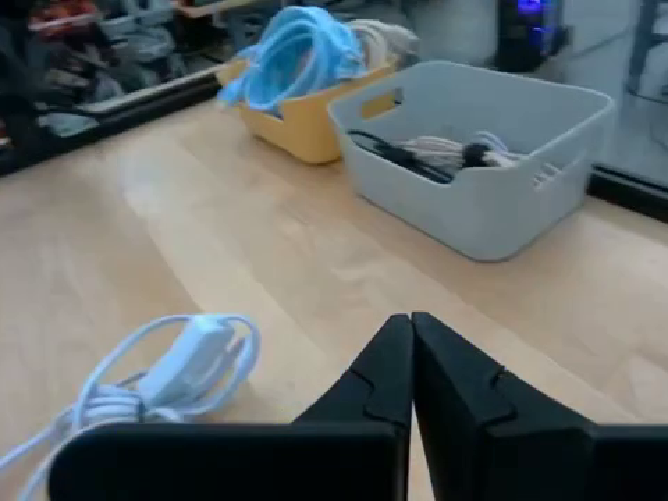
1. Find the depth of the spot at pixel column 138, row 121. Give it in centimeters. No need to be exact. Answer in JSON.
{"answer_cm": 70}
2. Can you tell how far the spot at pixel column 569, row 139 is from the camera (centimeters)? No need to be exact. Answer in JSON.
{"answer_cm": 28}
3. From this vantage point, how far off is the spot at pixel column 233, row 31 (centimeters)? No need to be exact. Answer in JSON.
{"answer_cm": 241}
4. Which of the spot at pixel column 501, row 223 or the spot at pixel column 528, row 390 is the shorter distance from the camera? Answer in JSON.
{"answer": "spot at pixel column 528, row 390"}
5. please estimate depth for the spot at pixel column 532, row 263
Give it in centimeters. No need to be exact. Answer in JSON.
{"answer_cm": 31}
6. What is the depth value of the spot at pixel column 61, row 432 (centimeters)? No need to be exact. Answer in JSON.
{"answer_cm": 28}
7. How far off is the spot at pixel column 233, row 31 from the spot at pixel column 138, row 121 (centimeters)? No need to be exact. Answer in JSON.
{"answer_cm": 198}
8. How far is it from the spot at pixel column 569, row 139 over to the spot at pixel column 61, row 432 (centimeters)? No need to be exact. Answer in JSON.
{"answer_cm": 36}
